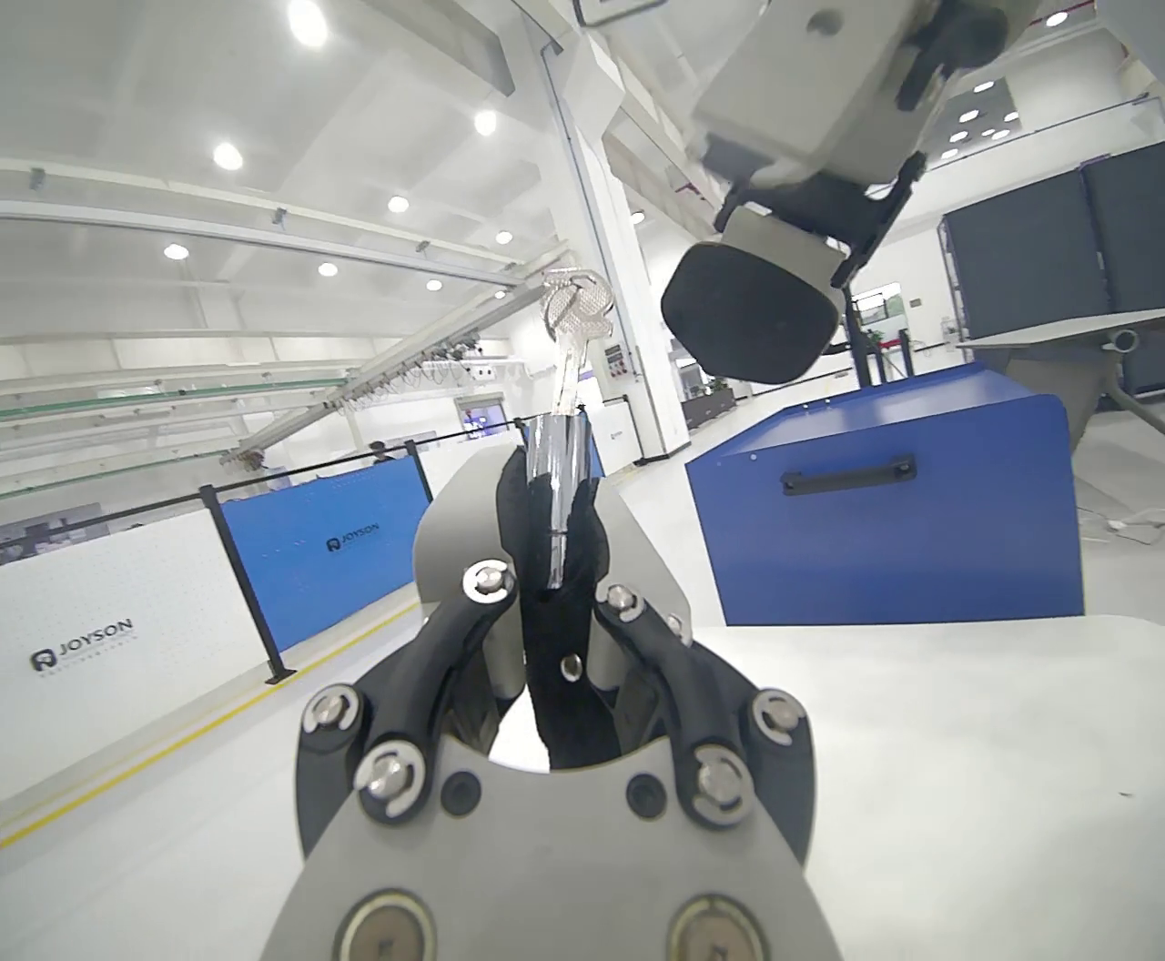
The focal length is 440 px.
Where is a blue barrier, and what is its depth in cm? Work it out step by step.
Position in the image: (325, 549)
Endpoints: (316, 480), (362, 606)
Span in the image = √((362 − 316)² + (606 − 480)²) = 134 px
True span ≈ 100.2 cm
Distance from the camera = focal length × true span / span in the image = 440 × 100.2 / 134 = 329.0 cm
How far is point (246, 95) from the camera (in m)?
2.982
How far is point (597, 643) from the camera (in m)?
0.090
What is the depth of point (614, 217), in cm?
539.1
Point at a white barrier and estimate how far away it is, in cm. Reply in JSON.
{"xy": [119, 629], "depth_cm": 229.0}
